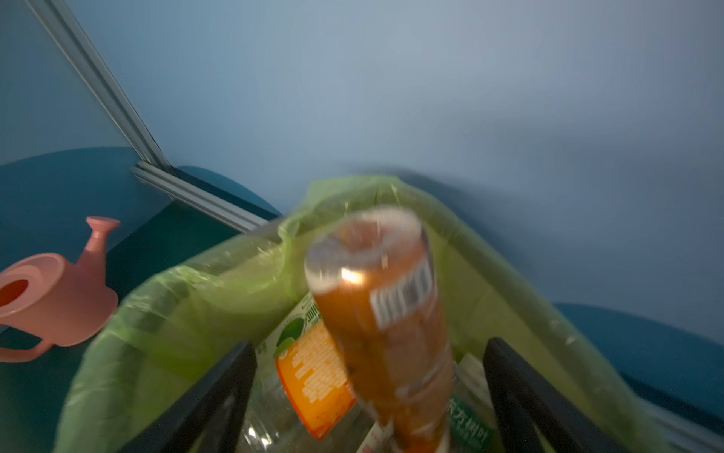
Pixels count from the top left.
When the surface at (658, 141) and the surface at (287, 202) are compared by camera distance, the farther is the surface at (287, 202).
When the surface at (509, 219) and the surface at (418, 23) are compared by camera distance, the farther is the surface at (509, 219).
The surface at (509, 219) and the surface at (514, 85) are 13 centimeters apart.
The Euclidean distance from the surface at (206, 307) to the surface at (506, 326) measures 22 centimeters.
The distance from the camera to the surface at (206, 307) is 18 centimeters.
